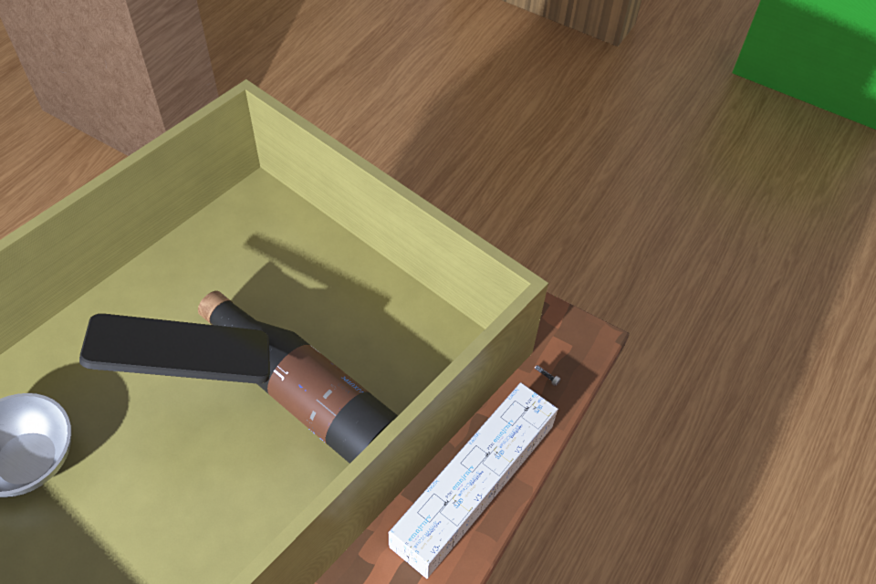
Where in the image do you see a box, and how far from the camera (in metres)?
(472, 480), 0.750 metres

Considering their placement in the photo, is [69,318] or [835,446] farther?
[835,446]

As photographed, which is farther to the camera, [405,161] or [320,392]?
[405,161]

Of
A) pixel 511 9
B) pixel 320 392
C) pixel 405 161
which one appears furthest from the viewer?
pixel 511 9

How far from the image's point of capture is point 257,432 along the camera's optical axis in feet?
2.654

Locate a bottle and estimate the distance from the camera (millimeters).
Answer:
(309,383), 774 millimeters

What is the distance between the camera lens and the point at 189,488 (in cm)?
77.5

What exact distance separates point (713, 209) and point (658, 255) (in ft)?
0.714

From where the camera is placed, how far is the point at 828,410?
1816 millimetres

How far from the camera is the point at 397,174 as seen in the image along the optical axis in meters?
2.167

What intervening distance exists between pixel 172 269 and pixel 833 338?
1.542 metres

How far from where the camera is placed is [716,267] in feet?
6.652

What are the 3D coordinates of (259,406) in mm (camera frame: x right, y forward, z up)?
(-170, 825, -109)

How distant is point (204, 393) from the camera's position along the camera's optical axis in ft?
2.727

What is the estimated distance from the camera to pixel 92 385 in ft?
2.731

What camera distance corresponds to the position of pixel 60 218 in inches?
31.92

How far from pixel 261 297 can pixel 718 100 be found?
5.987 feet

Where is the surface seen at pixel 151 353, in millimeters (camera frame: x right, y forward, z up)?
(-241, 727, -52)

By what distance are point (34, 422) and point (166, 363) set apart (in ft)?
0.575
